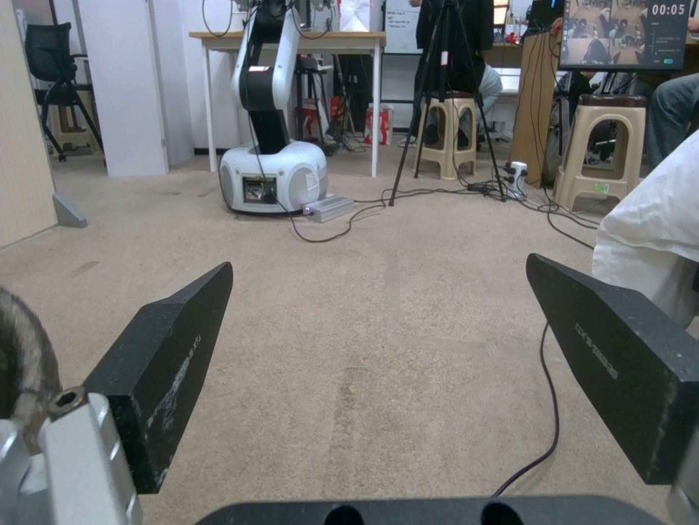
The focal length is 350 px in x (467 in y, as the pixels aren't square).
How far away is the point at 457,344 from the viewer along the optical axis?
3.055ft

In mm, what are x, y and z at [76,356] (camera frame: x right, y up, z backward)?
(-676, -173, -855)

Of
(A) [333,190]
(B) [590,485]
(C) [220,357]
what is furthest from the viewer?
(A) [333,190]

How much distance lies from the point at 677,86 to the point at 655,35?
37.0 cm

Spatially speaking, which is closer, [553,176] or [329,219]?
[329,219]

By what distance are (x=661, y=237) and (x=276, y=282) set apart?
100.4cm

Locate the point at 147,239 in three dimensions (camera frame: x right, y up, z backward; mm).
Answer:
(-851, 72, -1457)

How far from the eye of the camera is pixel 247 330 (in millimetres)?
965

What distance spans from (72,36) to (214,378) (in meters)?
2.982

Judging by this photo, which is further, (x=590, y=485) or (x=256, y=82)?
(x=256, y=82)

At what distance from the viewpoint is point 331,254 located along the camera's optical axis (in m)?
1.366

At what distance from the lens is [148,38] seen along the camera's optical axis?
2.155 metres

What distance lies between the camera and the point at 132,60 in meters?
2.168

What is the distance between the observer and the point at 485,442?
682mm

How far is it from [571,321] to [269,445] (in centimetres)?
65.8

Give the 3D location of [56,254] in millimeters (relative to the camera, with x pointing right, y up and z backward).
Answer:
(-1135, 25, -1337)

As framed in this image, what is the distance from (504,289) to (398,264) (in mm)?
368

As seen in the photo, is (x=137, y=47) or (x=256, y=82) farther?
(x=137, y=47)

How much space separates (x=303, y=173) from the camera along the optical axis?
1.698 meters

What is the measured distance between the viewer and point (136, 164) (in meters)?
2.311

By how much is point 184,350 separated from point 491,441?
0.716m

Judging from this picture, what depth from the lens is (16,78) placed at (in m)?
1.346

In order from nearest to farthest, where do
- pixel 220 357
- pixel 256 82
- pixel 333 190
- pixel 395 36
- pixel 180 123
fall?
pixel 220 357 → pixel 256 82 → pixel 333 190 → pixel 180 123 → pixel 395 36
